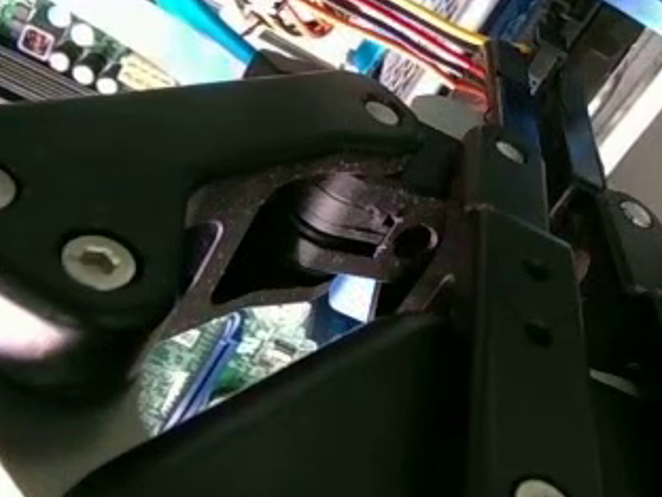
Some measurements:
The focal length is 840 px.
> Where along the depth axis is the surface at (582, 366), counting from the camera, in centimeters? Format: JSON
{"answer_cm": 8}
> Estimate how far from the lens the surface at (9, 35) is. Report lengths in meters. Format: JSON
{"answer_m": 0.32}
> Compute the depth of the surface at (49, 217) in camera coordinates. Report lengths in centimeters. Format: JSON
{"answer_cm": 8}
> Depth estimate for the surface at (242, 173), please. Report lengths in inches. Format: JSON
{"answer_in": 4}
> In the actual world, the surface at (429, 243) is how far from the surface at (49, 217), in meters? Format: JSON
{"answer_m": 0.06}
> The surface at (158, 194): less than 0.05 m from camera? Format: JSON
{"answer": false}
